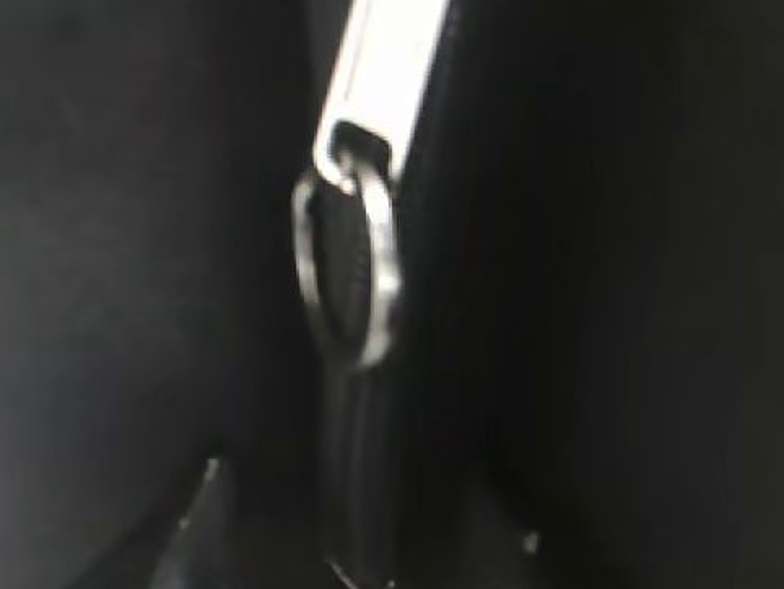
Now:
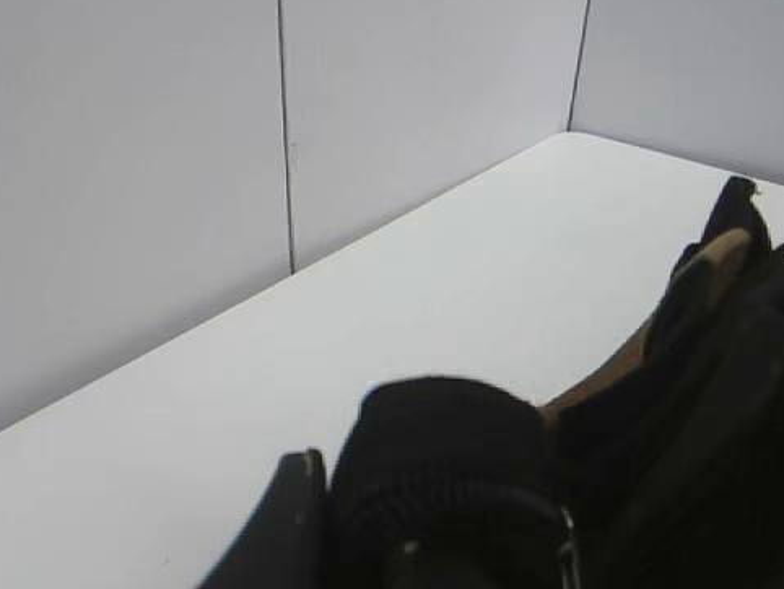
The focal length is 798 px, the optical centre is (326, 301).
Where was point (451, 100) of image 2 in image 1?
out of view
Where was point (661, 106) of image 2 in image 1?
out of view
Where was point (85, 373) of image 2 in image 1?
out of view
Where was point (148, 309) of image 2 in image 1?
out of view
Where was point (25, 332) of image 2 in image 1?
out of view
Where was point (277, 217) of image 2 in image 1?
out of view
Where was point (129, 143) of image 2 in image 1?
out of view
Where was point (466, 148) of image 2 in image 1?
out of view
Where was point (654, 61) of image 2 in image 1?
out of view
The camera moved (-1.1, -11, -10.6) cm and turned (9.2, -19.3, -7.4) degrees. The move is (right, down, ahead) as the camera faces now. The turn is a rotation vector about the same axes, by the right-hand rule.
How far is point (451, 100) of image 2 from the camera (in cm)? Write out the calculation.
Same point in image 1: out of view, so can't triangulate
Depth by eye ≈ 71.3 cm
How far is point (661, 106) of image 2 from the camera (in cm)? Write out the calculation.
Same point in image 1: out of view, so can't triangulate
Depth by eye ≈ 83.1 cm
